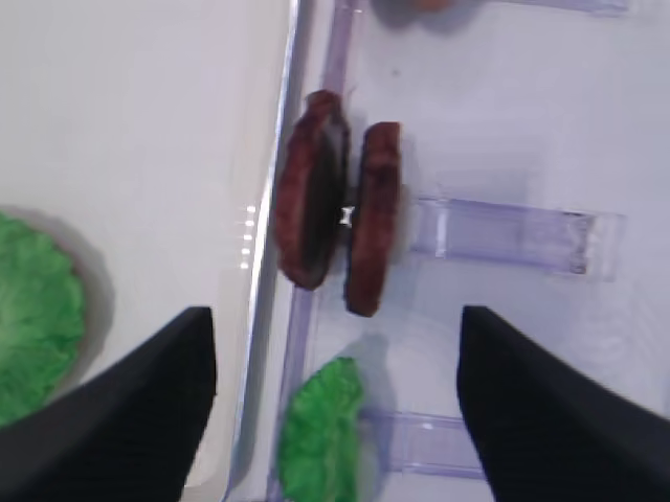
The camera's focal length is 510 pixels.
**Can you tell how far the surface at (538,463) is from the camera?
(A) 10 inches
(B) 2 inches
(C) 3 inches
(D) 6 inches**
(C)

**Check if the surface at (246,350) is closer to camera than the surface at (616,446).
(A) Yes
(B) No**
(B)

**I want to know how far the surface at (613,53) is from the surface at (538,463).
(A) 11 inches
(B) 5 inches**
(A)

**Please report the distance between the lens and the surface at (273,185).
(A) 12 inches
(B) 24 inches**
(A)

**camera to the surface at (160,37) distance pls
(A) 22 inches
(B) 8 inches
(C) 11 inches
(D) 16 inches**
(C)

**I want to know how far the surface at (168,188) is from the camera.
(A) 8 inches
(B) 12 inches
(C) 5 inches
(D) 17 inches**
(B)

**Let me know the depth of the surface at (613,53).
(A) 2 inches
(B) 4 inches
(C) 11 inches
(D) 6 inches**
(C)

